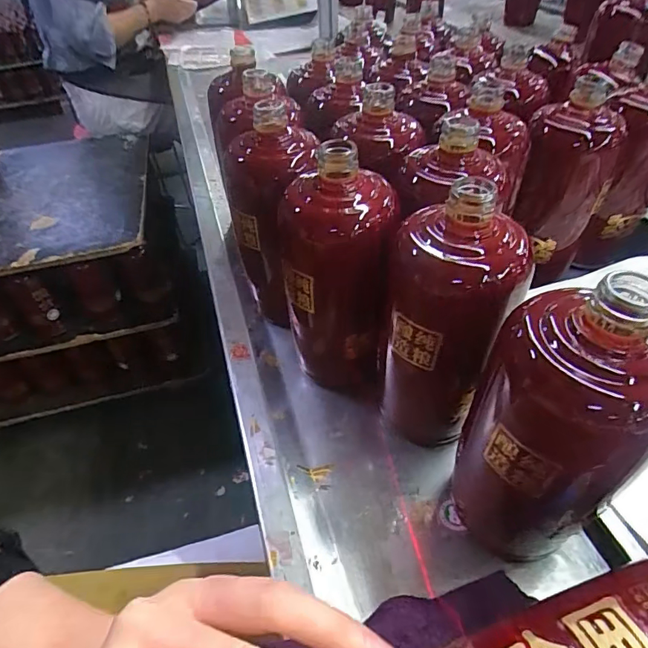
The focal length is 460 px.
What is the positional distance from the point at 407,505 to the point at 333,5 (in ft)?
5.01

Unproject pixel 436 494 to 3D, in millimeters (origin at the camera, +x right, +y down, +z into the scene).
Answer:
(78, 118, 321)

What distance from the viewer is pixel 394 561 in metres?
0.29

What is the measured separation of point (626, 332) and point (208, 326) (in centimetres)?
103.1

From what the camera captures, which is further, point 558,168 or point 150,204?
point 150,204

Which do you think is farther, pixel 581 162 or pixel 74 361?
pixel 74 361

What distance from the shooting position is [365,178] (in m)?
0.30

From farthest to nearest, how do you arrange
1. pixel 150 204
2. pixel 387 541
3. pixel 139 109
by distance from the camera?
pixel 150 204 → pixel 139 109 → pixel 387 541

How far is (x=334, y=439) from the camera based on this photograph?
0.36m

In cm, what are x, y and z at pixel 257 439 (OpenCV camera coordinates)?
(-5.1, 8.8, 34.9)

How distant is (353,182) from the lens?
0.951 ft

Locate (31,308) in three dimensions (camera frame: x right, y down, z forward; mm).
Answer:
(-614, -32, 969)

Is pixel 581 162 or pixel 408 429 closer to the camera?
pixel 408 429

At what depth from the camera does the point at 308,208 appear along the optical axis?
0.29 metres

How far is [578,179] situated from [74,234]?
0.91 metres

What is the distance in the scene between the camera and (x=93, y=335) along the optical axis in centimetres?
101.5

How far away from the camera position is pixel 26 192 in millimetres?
1102

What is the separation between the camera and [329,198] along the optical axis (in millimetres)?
288

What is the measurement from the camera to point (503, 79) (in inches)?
17.96

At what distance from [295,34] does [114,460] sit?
1334 mm

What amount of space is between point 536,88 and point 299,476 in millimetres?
445

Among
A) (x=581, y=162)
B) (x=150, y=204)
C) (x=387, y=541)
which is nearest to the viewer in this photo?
(x=387, y=541)

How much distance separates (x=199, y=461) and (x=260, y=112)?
1.03 m
